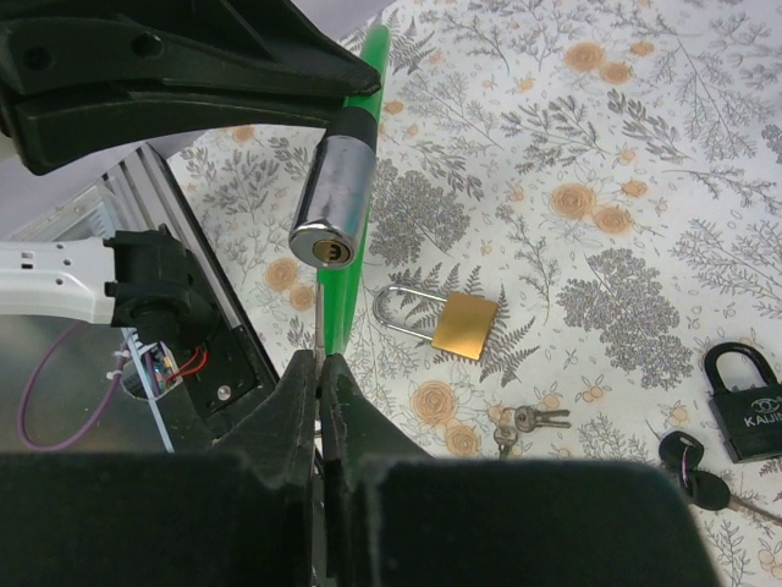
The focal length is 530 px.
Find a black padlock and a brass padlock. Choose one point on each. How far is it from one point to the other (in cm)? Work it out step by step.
Black padlock: at (766, 410), depth ~ 37.7 cm
Brass padlock: at (461, 321), depth ~ 48.2 cm
Offset in the image plane ~ 20.4 cm
Depth offset = 48.2 - 37.7 = 10.5 cm
Straight-line distance = sqrt(offset in the image plane**2 + depth offset**2) = sqrt(20.4**2 + 10.5**2) = 22.9 cm
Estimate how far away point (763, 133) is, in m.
0.479
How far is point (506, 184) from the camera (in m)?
0.539
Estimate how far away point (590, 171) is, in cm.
51.6
